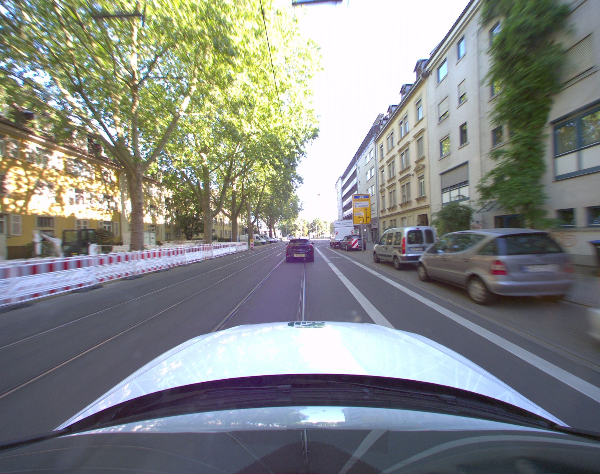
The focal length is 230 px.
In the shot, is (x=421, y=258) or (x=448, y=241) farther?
(x=421, y=258)

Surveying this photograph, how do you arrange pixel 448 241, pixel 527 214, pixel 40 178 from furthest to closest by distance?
1. pixel 40 178
2. pixel 527 214
3. pixel 448 241

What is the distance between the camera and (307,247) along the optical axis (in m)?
12.9

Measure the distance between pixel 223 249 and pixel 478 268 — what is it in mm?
19234

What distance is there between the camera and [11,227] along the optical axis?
17584 millimetres

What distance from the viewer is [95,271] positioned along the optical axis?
26.9 ft

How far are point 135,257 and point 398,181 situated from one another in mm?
24693

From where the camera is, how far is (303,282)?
758 centimetres

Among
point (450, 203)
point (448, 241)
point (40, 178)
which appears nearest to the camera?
point (448, 241)

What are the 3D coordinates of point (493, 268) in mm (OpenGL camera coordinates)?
(3887, -620, -4543)

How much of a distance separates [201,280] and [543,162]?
49.4ft

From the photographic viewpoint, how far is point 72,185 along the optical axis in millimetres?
22249

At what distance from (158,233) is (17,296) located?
31.2 metres

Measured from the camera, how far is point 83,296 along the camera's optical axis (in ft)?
22.8

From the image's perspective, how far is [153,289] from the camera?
7410 millimetres

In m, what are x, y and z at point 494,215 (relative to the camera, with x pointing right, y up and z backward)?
(10.73, 1.18, -12.49)

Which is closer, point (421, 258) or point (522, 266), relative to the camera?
point (522, 266)

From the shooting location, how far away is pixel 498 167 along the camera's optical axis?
39.1 ft

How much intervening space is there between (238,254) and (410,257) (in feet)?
54.5

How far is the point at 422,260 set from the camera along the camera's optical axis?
7.26m

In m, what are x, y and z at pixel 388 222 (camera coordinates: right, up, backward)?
(11.19, 1.87, -28.81)

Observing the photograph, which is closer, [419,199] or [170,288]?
[170,288]

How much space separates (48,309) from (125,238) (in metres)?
25.5
